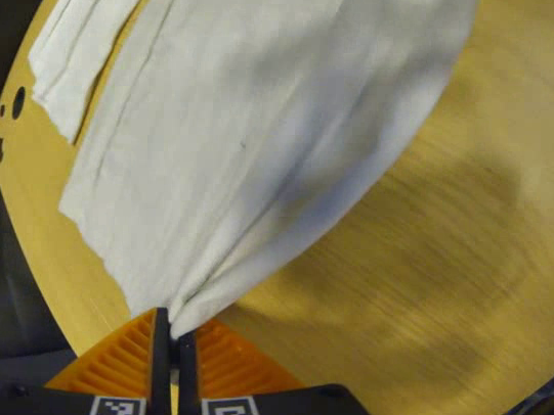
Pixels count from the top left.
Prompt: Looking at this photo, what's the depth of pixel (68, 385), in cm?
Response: roughly 6.8 centimetres

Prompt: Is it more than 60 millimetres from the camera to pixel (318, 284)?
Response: yes

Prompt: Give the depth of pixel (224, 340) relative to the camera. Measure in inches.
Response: roughly 4.6 inches

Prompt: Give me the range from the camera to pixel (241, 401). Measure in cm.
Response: roughly 7.2 centimetres

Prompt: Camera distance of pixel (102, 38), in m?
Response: roughly 0.234 metres

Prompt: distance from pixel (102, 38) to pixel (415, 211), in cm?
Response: roughly 29.9 centimetres

